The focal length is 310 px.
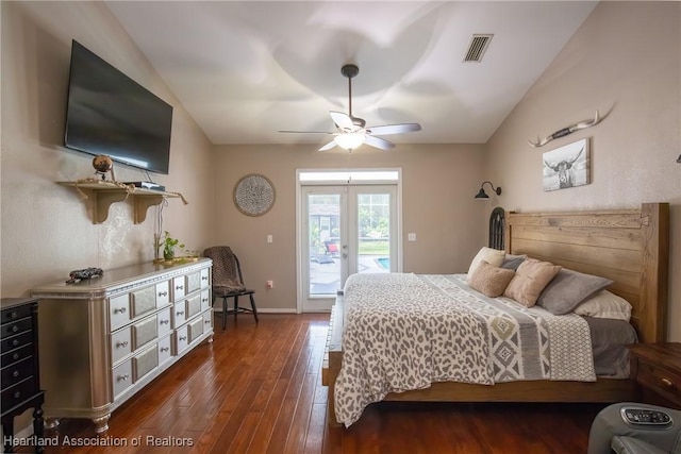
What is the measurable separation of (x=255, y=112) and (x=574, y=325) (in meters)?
3.86

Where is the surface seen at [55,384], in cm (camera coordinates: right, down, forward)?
(-184, 102, 201)

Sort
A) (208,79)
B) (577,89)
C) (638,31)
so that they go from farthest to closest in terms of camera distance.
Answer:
1. (208,79)
2. (577,89)
3. (638,31)

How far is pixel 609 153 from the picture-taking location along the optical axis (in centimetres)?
245

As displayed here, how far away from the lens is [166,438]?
1990mm

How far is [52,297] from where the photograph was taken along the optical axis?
6.47 ft

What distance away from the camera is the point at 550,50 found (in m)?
2.96

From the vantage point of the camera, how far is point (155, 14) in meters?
2.66

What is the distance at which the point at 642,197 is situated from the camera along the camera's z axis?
2.17 meters

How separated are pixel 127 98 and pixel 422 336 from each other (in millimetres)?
3081

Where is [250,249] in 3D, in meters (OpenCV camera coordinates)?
(-1.37, 0.34, 4.74)

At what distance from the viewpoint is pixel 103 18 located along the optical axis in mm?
2586

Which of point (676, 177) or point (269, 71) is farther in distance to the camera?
point (269, 71)

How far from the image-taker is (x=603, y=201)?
251 centimetres

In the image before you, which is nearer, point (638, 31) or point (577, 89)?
point (638, 31)

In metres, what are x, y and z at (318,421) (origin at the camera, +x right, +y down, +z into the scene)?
(-0.15, 1.35, 2.16)

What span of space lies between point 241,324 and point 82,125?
2.89 m

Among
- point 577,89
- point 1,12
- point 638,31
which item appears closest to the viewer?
point 1,12

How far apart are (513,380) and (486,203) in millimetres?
3053

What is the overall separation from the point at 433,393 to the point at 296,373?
1269 millimetres

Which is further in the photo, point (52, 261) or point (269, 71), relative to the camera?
point (269, 71)

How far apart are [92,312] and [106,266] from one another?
809 mm

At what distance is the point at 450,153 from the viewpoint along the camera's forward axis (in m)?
4.70
